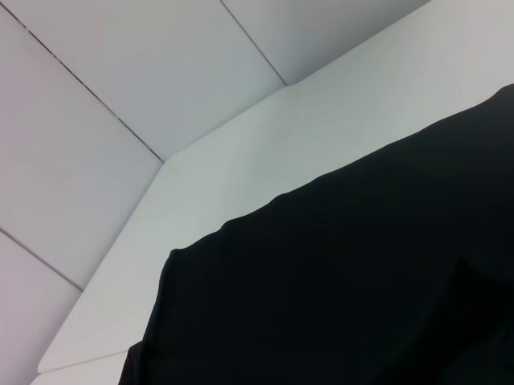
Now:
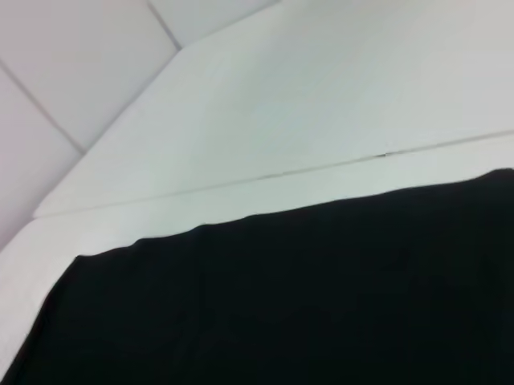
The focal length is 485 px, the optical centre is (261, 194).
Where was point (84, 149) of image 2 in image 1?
[82, 285]
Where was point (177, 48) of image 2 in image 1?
[162, 162]
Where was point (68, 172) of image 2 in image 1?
[68, 313]
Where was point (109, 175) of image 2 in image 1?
[112, 315]
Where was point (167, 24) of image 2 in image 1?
[150, 140]
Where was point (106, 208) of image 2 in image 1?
[113, 358]
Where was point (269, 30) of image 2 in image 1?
[253, 134]
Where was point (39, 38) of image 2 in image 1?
[23, 181]
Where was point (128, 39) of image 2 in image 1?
[114, 163]
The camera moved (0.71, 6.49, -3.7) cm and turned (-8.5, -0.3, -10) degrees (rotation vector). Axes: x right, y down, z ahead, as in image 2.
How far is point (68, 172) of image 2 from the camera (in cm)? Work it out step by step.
Same point in image 1: (68, 313)
Lens distortion: small
Without the rotation = (68, 313) rotated by (8.5, 0.3, 10) degrees = (64, 205)
Disparity in y = 205 - 172 = 33 px
Pixels from centre = 205 - 194 = 11 px
Depth = (focal length * move down - pixels from centre * move ahead) / disparity = (485 * 6.49 - 11 * (-3.7)) / 33 = (3147.65 - (-40.7)) / 33 = 3188.35 / 33 = 96.6 cm
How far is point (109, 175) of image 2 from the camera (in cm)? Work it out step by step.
Same point in image 1: (112, 315)
Lens distortion: small
Without the rotation = (112, 315) rotated by (8.5, 0.3, 10) degrees = (106, 214)
Disparity in y = 214 - 175 = 39 px
Pixels from centre = 214 - 194 = 20 px
Depth = (focal length * move down - pixels from centre * move ahead) / disparity = (485 * 6.49 - 20 * (-3.7)) / 39 = (3147.65 - (-74)) / 39 = 3221.65 / 39 = 82.6 cm
